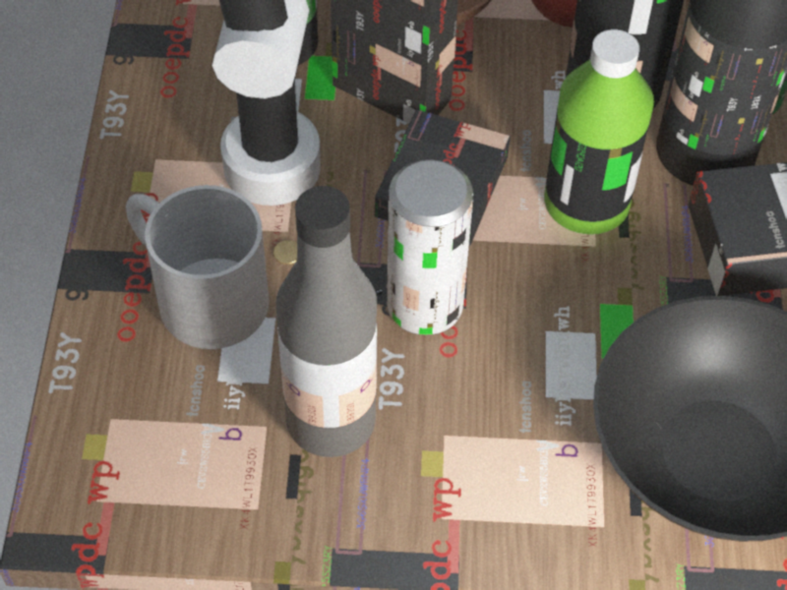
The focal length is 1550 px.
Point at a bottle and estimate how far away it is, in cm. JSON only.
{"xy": [327, 331], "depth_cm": 89.9}
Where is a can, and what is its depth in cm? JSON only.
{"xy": [428, 246], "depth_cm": 98.2}
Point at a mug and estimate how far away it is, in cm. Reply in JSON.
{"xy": [203, 247], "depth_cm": 108.9}
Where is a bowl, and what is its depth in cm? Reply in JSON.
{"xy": [701, 415], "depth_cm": 103.6}
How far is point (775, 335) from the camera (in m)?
1.031
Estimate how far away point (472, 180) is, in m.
1.118
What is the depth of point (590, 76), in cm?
102.1
